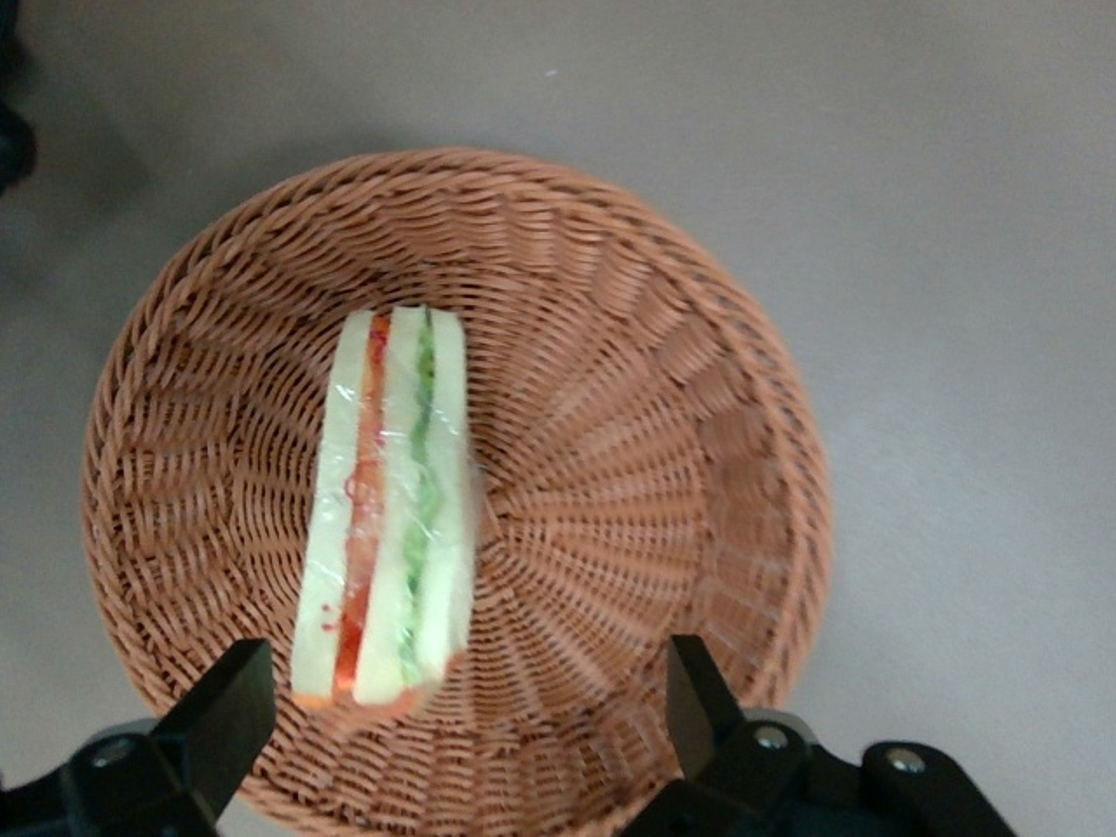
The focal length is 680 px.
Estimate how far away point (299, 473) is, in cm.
30.5
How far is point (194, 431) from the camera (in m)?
0.289
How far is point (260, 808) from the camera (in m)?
0.288
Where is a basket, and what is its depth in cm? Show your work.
Location: (663, 438)
Endpoints: (82, 492), (827, 492)
Size in the image = 827 - 82 = 745 px
Actual size ≈ 29.0 cm
Distance = focal length · actual size / size in the image = 680 · 29.0 / 745 = 26.5 cm
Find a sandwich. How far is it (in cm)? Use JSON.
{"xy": [387, 508], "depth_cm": 22.0}
